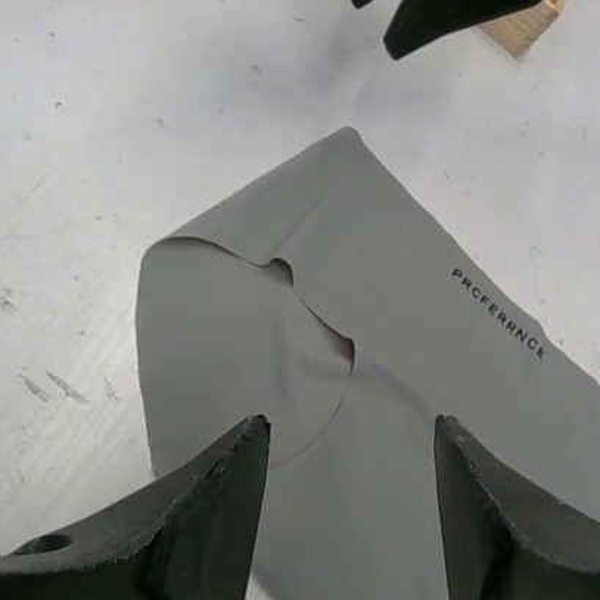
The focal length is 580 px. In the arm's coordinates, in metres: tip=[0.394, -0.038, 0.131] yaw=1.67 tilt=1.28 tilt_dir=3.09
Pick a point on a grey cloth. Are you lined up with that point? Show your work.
Grey cloth: at (314, 305)
Where the gripper would land, going straight down: (237, 489)
Offset right in the picture ≈ 0.031 m
Offset up in the picture ≈ 0.094 m
Picture right, in the arm's axes = (cos(yaw), sin(yaw)) = (cos(1.67), sin(1.67)) = (-0.099, 0.995)
Picture up, in the arm's axes = (-sin(yaw), cos(yaw)) = (-0.995, -0.099)
Move = offset right × picture right + offset up × picture up = 0.031 × (-0.099, 0.995) + 0.094 × (-0.995, -0.099) = (-0.097, 0.022) m
Target = tip + move = (0.394, -0.038) + (-0.097, 0.022) = (0.297, -0.016) m
Length of the move = √((-0.097)² + 0.022²) = 0.099 m
Lined up (within 0.02 m)? 0.099 ≥ 0.02, so no
